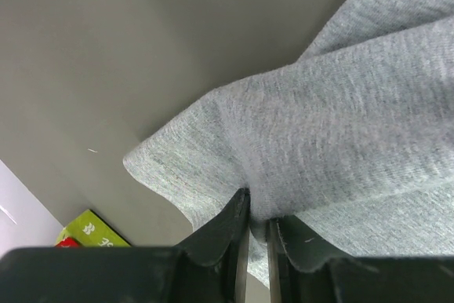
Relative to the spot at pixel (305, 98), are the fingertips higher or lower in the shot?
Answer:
lower
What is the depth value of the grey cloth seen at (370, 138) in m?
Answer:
0.11
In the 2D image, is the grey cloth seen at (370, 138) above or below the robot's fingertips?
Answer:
above
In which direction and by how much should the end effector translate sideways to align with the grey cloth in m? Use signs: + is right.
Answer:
+0.04
